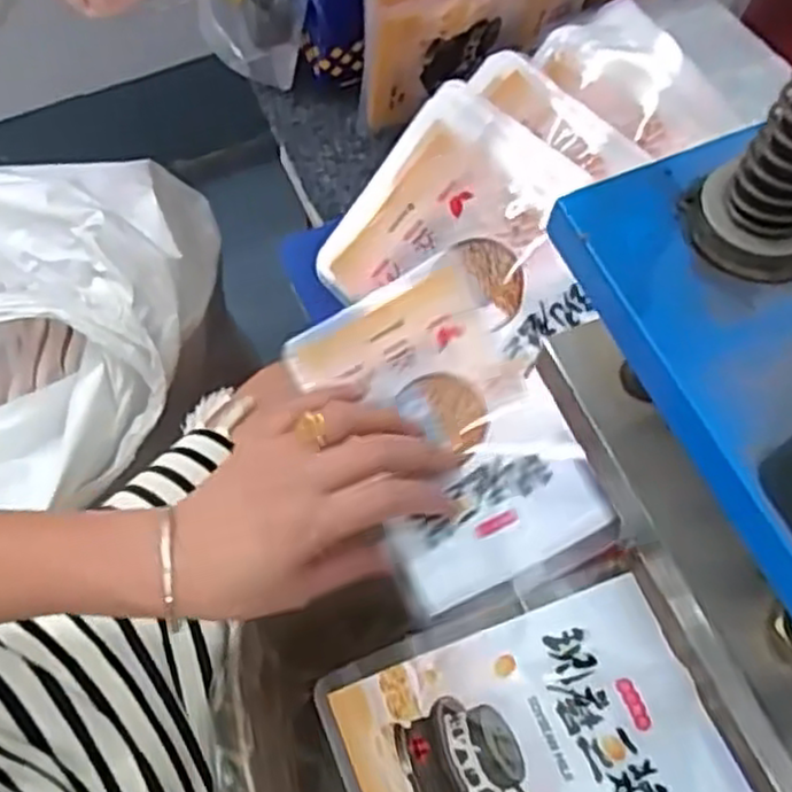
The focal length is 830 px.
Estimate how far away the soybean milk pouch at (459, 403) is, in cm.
41.2
